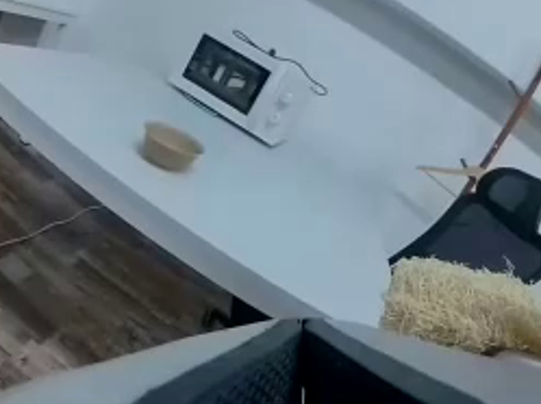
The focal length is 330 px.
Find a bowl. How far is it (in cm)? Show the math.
Pixel: (164, 153)
Edge pixels: (144, 137), (194, 159)
Apparent size = √((194 − 144)² + (159 − 137)²) = 55 px
True size ≈ 9.0 cm
Depth = focal length × true size / apparent size = 330 × 9.0 / 55 = 54.0 cm
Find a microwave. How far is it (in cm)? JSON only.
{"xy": [261, 92], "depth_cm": 99.5}
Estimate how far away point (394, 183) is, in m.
1.463
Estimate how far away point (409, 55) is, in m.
1.361
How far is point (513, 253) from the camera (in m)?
0.830
